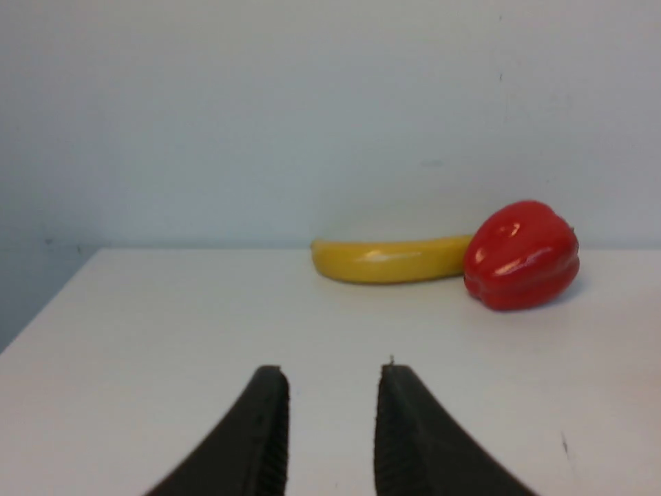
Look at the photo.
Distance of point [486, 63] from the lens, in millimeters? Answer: Depth: 526 mm.
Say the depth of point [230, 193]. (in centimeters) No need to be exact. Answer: Depth: 60 cm.
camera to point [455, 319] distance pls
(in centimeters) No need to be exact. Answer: Depth: 49 cm.
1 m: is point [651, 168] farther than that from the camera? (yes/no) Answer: no
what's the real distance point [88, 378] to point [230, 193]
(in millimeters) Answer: roughly 232 mm
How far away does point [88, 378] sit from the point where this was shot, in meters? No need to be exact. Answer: About 0.44 m from the camera.
